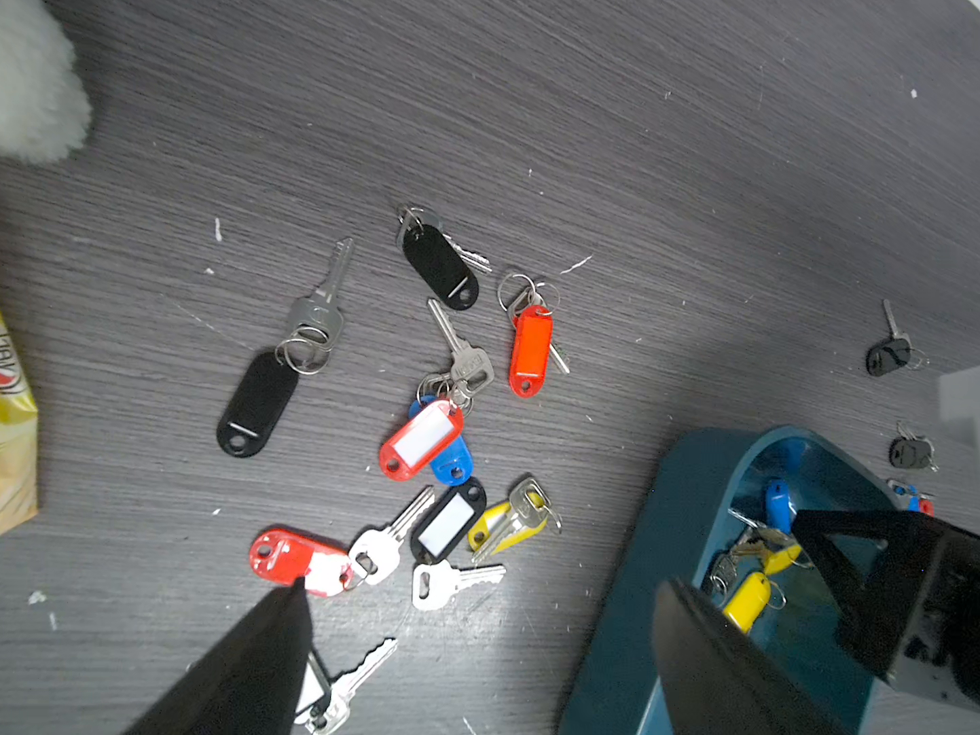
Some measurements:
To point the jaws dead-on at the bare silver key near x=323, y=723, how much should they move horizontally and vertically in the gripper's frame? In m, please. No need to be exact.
left: 0.07 / down: 0.16
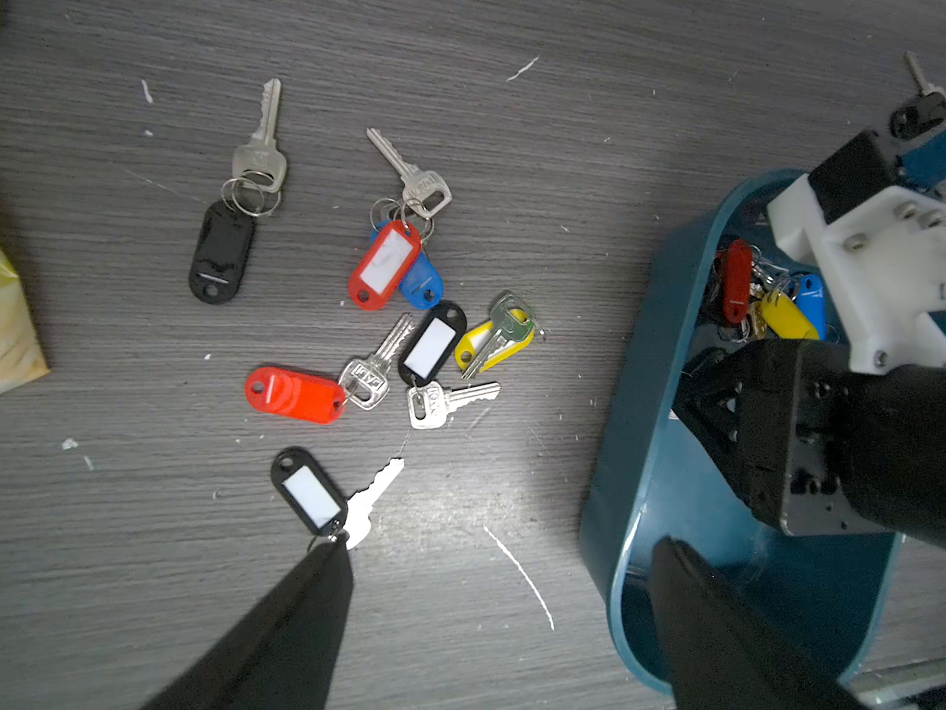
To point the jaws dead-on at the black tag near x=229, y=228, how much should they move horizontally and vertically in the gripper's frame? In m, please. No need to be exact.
left: 0.13 / up: 0.05
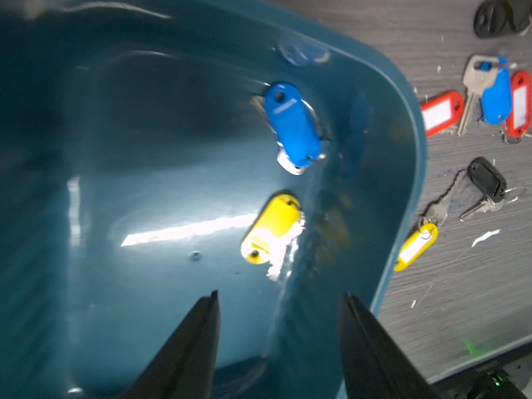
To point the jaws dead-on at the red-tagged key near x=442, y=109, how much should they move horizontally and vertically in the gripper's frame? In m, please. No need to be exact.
right: 0.12 / up: 0.04
